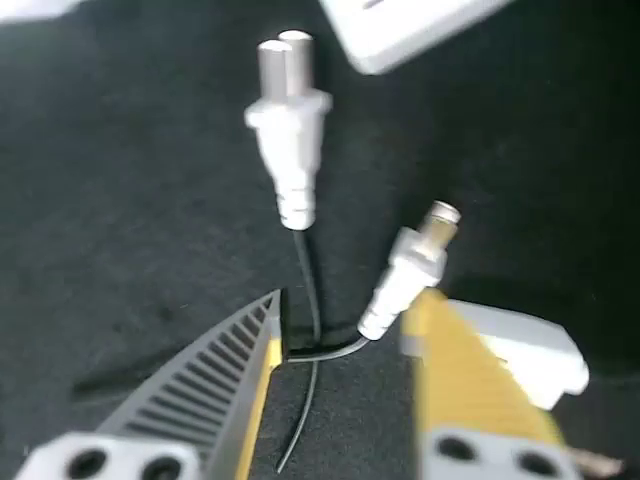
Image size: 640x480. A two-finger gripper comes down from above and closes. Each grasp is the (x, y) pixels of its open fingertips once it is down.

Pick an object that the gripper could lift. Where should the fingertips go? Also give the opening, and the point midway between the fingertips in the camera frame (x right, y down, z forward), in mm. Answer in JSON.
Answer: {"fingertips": [[341, 250], [434, 291]], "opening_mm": 37, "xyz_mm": [27, 12, 153]}

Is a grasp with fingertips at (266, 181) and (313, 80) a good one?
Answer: No

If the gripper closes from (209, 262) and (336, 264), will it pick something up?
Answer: No

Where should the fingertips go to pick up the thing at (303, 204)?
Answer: [[215, 134], [357, 144]]

